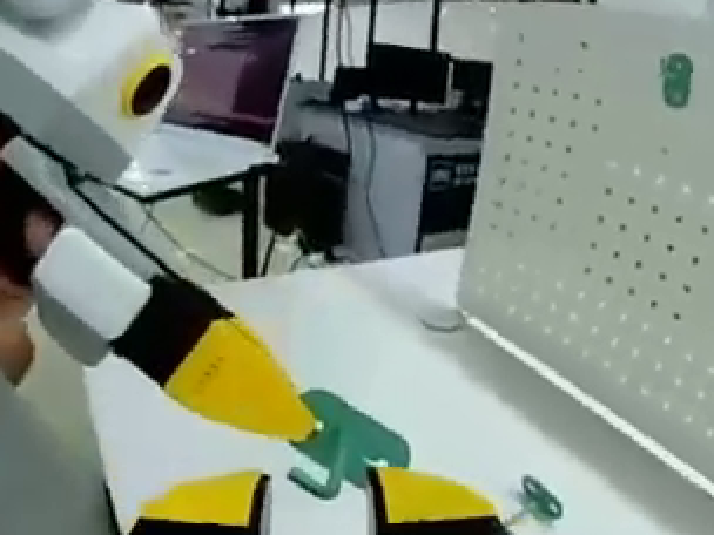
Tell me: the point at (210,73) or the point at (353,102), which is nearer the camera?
the point at (210,73)
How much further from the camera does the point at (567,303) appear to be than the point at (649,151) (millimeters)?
101 mm
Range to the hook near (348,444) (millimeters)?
151 mm
